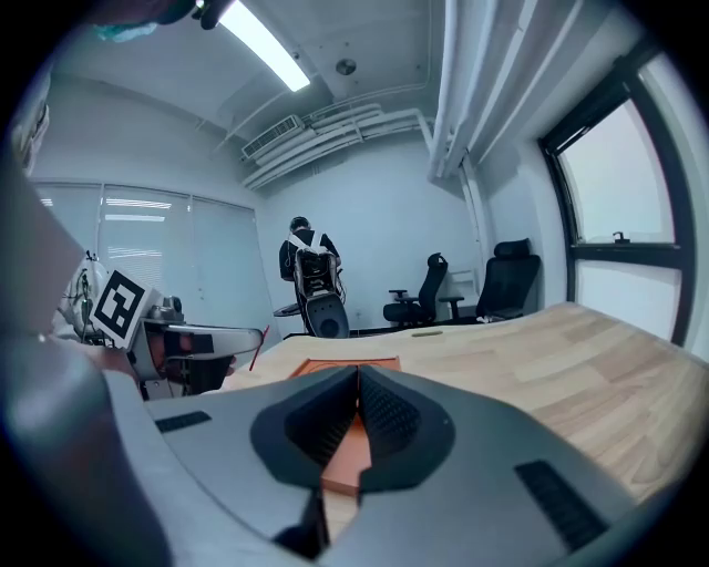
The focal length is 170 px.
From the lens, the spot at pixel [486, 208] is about 1.47 m away.
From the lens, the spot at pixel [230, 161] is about 1.88 m away.
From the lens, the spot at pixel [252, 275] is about 2.26 m away.
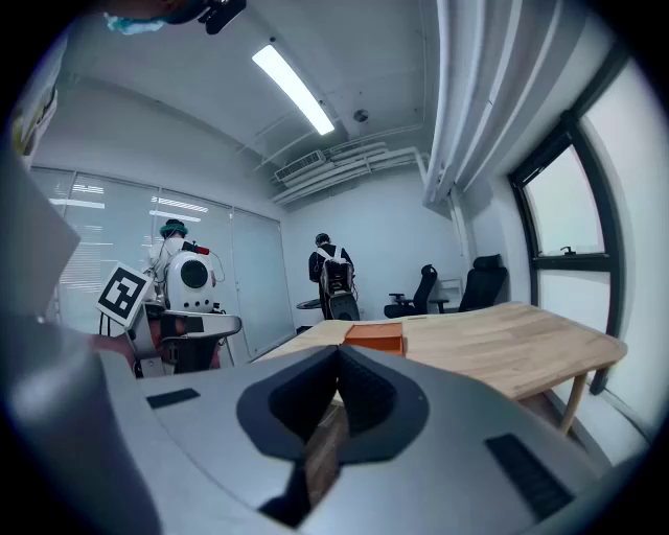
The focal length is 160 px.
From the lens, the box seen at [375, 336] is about 0.60 m away.
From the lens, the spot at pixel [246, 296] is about 2.17 m away.
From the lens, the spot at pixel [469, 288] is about 1.42 m away.
